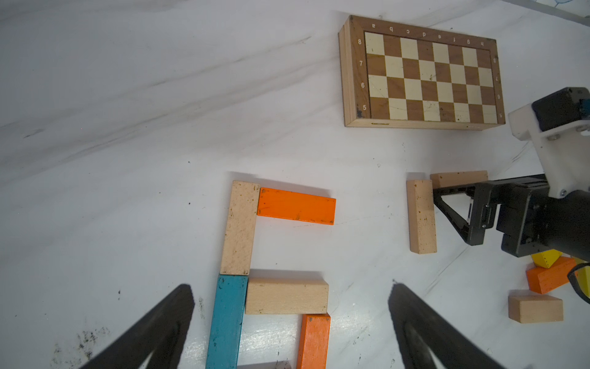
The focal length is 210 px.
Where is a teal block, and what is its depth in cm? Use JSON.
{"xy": [232, 285], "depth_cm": 20.7}
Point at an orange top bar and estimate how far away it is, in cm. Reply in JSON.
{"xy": [281, 204], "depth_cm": 22.6}
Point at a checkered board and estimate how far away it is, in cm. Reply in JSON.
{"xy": [421, 77], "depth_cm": 26.7}
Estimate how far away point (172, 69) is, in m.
0.225
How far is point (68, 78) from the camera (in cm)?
20.1
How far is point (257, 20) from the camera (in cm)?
25.3
